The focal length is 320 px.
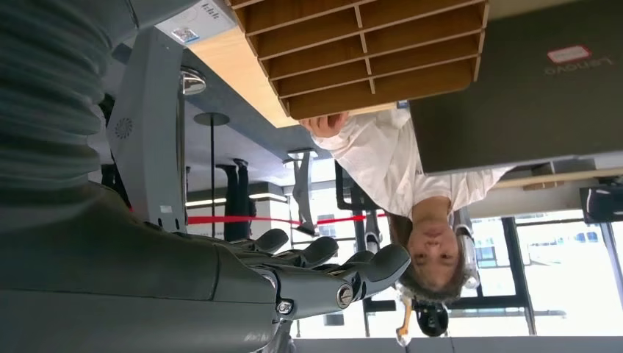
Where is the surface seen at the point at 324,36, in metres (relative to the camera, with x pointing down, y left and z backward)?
(-0.123, -0.012, -0.270)

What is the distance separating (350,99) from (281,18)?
10.7 centimetres

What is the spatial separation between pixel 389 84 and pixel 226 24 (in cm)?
19.3

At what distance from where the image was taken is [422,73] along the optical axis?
312 millimetres

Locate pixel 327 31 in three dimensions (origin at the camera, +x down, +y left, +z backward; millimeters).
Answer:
(-128, -14, -270)

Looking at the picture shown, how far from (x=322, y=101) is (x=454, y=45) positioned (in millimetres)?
134

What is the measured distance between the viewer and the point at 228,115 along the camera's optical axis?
2.561m

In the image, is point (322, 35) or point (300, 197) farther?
point (300, 197)

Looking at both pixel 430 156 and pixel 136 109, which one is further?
pixel 136 109

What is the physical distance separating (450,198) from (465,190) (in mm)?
48

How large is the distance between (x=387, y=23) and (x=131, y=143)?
1255 millimetres

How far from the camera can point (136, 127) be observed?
125.3cm

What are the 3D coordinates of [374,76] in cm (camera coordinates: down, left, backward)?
(-9.8, -6.0, -29.8)

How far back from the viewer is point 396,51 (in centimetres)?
27.5

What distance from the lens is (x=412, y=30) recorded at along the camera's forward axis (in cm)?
27.3

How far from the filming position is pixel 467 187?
36.13 inches

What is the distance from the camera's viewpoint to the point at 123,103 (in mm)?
1294

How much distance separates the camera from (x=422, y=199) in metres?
0.958

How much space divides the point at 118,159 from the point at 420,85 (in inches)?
50.56

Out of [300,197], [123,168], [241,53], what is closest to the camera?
[241,53]

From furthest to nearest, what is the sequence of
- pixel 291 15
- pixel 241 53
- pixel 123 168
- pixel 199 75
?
pixel 199 75
pixel 123 168
pixel 241 53
pixel 291 15

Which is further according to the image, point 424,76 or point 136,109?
point 136,109

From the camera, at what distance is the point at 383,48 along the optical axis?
0.277 m
